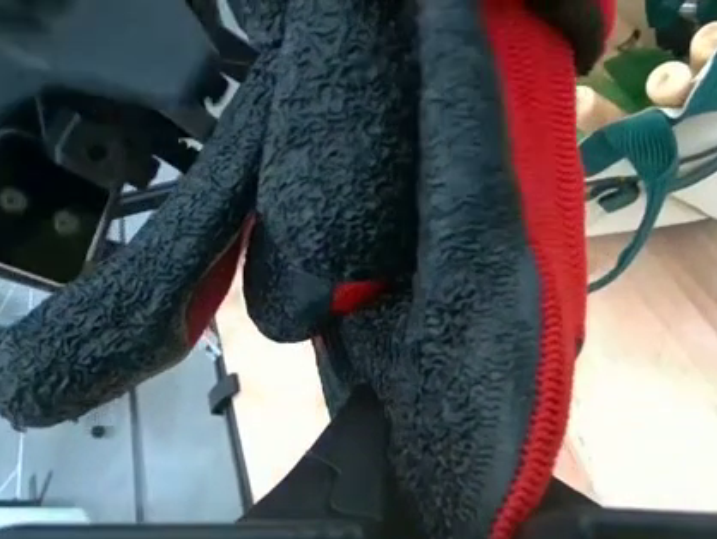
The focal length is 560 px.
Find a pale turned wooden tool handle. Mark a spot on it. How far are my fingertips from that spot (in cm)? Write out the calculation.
Where the fingertips would meet: pixel (392, 406), depth ≈ 10.9 cm
Pale turned wooden tool handle: pixel (669, 86), depth ≈ 22.8 cm
Forward = object depth - fingertip depth = 22.8 - 10.9 = 11.9 cm
Right of the fingertips ≈ 12.7 cm
Down from the fingertips ≈ -11.2 cm
Total distance = sqrt(forward^2 + right^2 + down^2) = sqrt(11.9^2 + 12.7^2 + (-11.2)^2) = 20.7 cm
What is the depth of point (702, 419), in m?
0.317
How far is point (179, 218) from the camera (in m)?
0.090
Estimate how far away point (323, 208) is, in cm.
8.2
